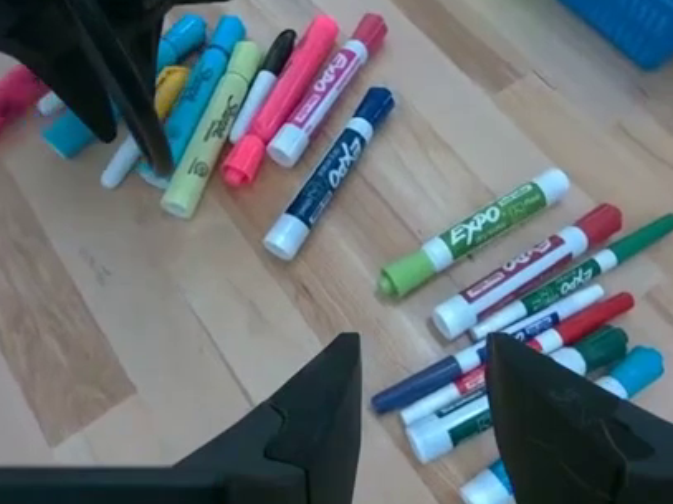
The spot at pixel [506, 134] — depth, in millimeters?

324

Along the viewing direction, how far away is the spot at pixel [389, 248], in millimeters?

297

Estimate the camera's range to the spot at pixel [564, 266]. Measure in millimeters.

285

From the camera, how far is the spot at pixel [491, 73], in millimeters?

343

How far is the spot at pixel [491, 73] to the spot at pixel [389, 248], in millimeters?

142

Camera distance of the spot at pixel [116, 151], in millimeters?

328

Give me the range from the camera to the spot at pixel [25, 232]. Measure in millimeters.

309

